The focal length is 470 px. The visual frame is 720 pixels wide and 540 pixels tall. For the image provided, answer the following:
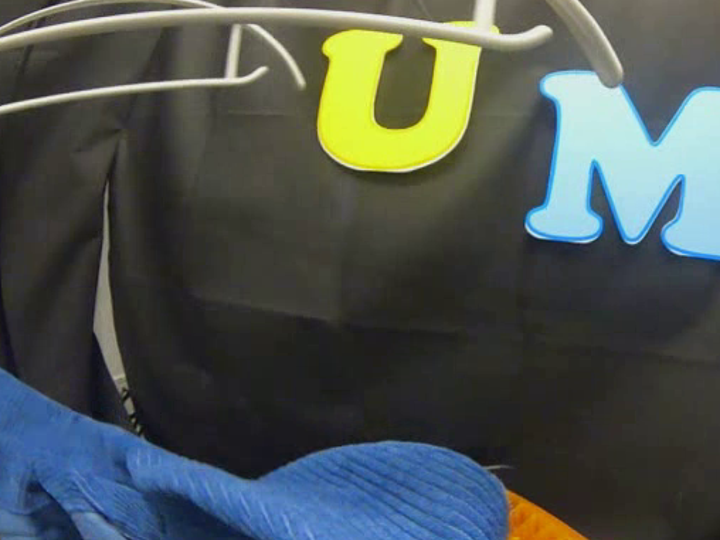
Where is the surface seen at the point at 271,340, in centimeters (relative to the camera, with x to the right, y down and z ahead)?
(-15.6, 13.4, 76.3)

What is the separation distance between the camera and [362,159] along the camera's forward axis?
2.392 feet

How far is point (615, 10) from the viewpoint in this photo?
0.531m

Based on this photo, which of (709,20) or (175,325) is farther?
(175,325)

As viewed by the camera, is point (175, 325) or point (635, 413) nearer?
point (635, 413)

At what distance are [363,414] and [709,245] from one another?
23.38 inches

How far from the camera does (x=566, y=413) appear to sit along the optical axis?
1.844 ft

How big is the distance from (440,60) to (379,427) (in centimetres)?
68.2

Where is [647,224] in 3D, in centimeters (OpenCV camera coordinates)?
(38.1, -7.5, 51.9)

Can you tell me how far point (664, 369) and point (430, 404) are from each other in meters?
0.351

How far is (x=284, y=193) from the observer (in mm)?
770

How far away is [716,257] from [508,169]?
33.3 cm

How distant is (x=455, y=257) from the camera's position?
65.0 centimetres

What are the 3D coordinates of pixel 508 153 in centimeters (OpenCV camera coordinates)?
(20.9, -19.7, 61.9)

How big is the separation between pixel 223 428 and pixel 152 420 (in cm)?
23.6

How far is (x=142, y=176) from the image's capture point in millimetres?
894

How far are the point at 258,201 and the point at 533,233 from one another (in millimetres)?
471

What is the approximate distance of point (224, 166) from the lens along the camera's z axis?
0.817 m

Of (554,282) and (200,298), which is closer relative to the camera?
(554,282)

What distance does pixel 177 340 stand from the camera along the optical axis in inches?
33.37

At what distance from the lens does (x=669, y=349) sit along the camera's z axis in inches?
19.39
